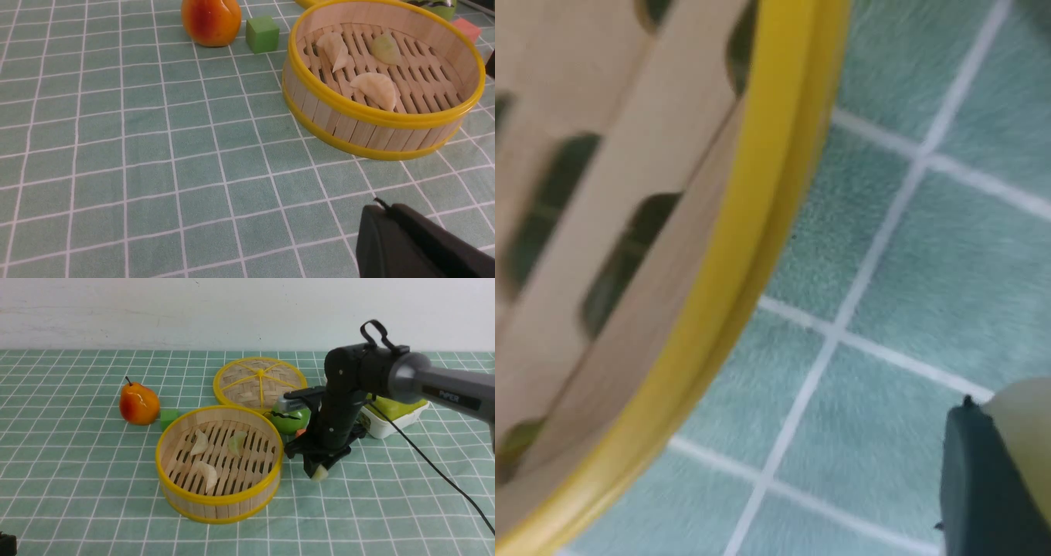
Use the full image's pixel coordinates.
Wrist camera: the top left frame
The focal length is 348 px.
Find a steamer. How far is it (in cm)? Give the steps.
Pixel: (382, 127)
Edge pixels: (284, 61), (481, 97)
Size in pixels = √((481 - 284)² + (97 - 61)²) = 200 px
Actual size ≈ 20.5 cm
Distance from the camera = focal length × actual size / size in pixels = 348 × 20.5 / 200 = 35.7 cm
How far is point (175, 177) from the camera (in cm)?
34.9
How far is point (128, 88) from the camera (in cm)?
42.6
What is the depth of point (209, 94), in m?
0.428
